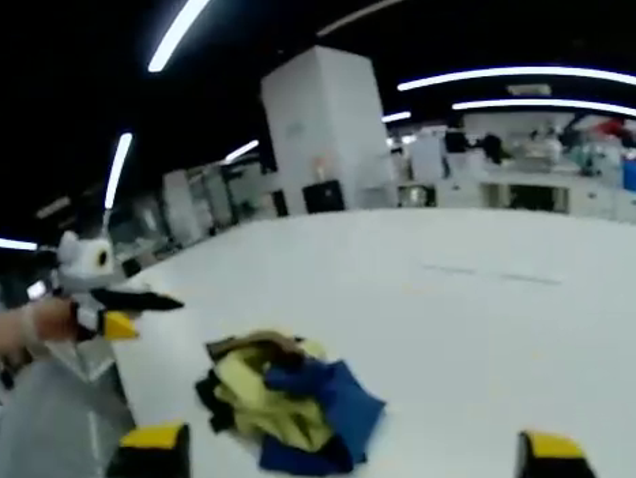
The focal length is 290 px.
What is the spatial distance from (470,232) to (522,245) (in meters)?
0.188

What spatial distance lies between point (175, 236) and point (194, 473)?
6039 mm

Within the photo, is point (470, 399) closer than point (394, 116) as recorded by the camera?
Yes

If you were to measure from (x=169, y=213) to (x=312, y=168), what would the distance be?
381.2 centimetres

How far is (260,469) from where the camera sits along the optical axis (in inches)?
7.57

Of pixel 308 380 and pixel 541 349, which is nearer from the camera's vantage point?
pixel 308 380

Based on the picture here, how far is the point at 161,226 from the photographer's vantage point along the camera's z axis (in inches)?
214.77

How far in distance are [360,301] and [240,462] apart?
1.076 feet

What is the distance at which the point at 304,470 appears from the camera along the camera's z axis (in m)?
0.181

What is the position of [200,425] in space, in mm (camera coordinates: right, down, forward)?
(-145, 206, 260)

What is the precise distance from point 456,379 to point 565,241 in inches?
22.59

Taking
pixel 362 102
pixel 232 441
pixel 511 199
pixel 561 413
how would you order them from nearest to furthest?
pixel 561 413
pixel 232 441
pixel 511 199
pixel 362 102

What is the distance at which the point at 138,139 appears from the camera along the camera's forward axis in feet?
13.762

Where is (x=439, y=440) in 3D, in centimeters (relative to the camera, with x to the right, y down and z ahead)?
(10.1, 16.6, 18.0)

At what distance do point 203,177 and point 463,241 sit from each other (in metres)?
6.131

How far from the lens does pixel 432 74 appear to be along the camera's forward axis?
13.568 feet

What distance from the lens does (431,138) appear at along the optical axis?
2.317 m

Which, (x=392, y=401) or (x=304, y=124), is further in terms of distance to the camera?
(x=304, y=124)

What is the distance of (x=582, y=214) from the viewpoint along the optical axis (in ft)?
4.805

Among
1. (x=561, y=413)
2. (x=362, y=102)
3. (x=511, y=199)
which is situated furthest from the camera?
(x=362, y=102)

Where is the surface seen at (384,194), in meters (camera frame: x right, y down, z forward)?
(0.761, -0.541, 3.255)

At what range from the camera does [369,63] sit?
3.233 m

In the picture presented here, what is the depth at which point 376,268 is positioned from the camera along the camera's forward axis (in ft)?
1.996
